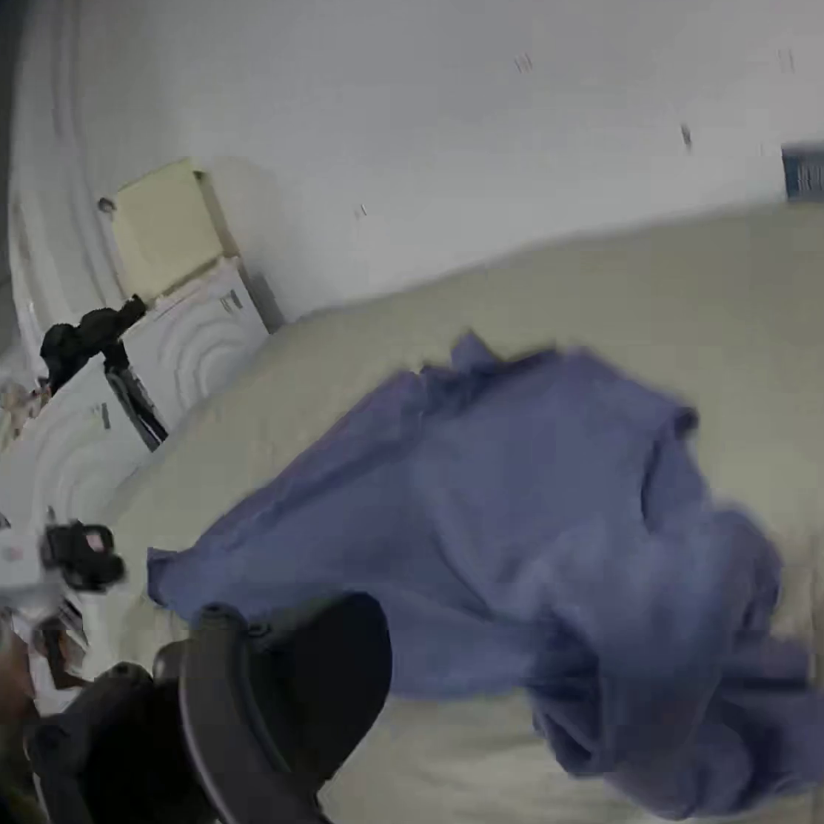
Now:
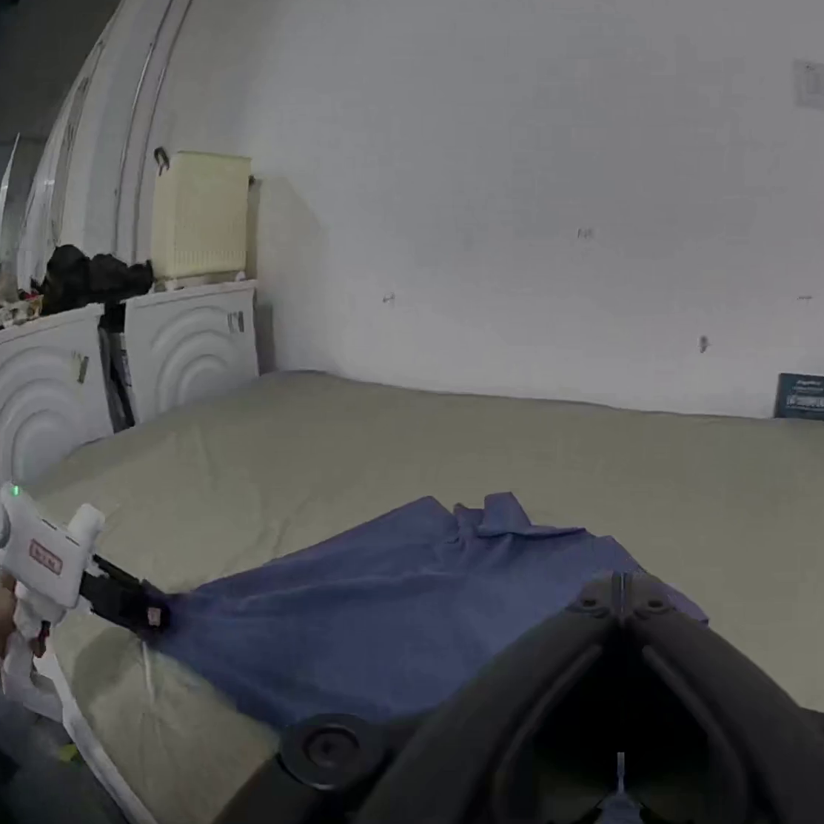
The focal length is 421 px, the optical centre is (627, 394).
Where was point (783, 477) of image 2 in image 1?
[797, 247]
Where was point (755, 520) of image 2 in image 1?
[764, 294]
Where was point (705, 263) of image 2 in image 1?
[661, 53]
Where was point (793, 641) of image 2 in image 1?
[818, 426]
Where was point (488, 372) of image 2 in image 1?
[475, 240]
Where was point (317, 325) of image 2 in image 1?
[307, 268]
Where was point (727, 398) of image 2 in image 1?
[729, 187]
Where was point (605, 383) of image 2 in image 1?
[594, 209]
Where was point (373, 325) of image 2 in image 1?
[354, 243]
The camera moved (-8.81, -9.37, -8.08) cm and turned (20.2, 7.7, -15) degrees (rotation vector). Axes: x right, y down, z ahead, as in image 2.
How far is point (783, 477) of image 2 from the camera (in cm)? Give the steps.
Same point in image 1: (797, 247)
Lens distortion: too large to triangulate
Depth: about 72.6 cm
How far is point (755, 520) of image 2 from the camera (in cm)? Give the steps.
Same point in image 1: (764, 294)
Lens distortion: too large to triangulate
Depth: about 58.5 cm
